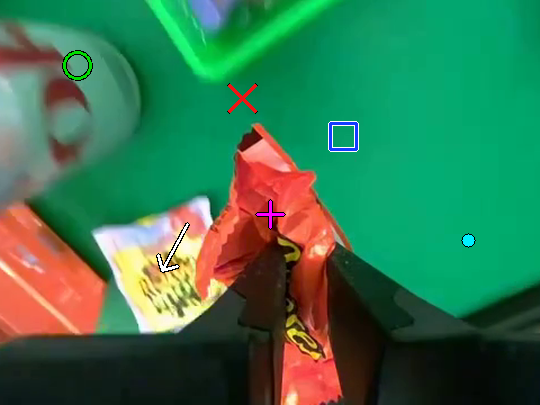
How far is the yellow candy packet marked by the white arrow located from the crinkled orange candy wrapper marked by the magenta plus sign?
14.2 centimetres
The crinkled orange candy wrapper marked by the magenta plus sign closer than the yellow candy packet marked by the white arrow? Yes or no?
yes
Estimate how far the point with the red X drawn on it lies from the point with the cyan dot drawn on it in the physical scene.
16.9 centimetres
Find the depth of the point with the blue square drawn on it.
21.2 centimetres
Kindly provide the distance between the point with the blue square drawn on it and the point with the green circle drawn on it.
13.9 centimetres
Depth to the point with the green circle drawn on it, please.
13.9 centimetres
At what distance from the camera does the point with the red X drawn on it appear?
20.4 centimetres
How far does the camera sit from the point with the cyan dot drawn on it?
23.7 centimetres
